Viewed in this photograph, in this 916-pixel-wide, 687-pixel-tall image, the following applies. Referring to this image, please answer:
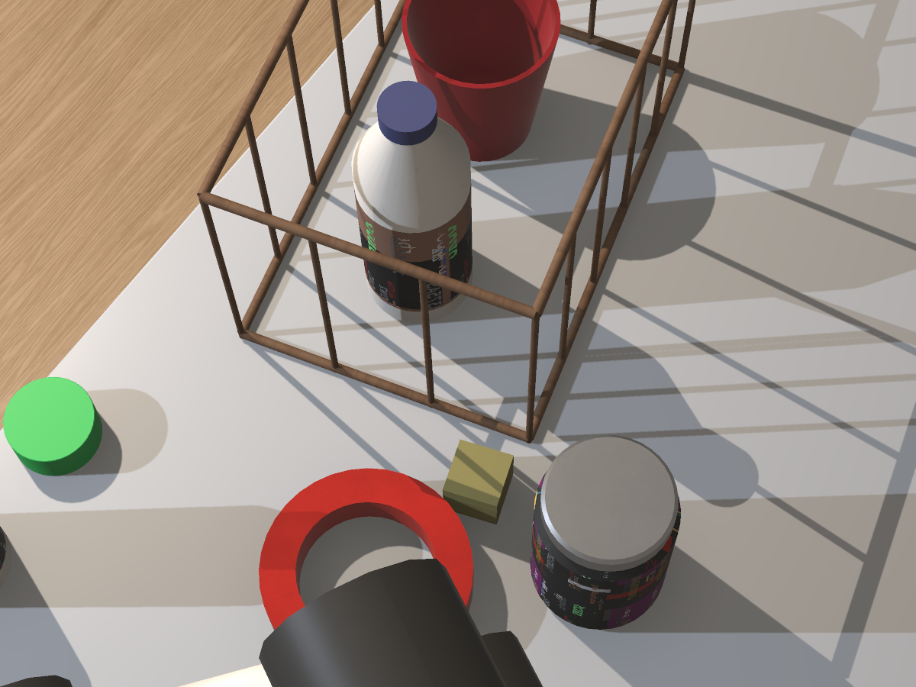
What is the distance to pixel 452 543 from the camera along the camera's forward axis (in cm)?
100.4

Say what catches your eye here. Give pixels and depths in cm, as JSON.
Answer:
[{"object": "block", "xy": [478, 481], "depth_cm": 101.1}, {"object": "cup", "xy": [483, 57], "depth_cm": 113.6}]

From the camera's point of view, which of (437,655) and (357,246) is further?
(357,246)

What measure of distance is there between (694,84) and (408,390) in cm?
27.1

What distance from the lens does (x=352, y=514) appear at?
1029mm

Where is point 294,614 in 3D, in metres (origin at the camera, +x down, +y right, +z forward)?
(0.097, -0.058, 0.661)

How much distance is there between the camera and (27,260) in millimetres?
1927

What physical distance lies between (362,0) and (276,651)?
1473 mm

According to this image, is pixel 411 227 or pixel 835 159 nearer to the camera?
pixel 411 227

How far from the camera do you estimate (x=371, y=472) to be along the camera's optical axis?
1.02 m

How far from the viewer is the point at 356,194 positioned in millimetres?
987

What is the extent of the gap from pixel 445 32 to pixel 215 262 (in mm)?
194

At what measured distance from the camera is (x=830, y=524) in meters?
1.03

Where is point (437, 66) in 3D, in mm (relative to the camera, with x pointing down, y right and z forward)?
(-167, -13, 1122)

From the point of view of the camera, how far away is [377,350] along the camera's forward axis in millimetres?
1078

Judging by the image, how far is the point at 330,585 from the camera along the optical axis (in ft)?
3.35

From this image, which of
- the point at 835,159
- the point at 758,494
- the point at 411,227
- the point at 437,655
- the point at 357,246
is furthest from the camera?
the point at 835,159

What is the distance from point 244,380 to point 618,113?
0.914ft
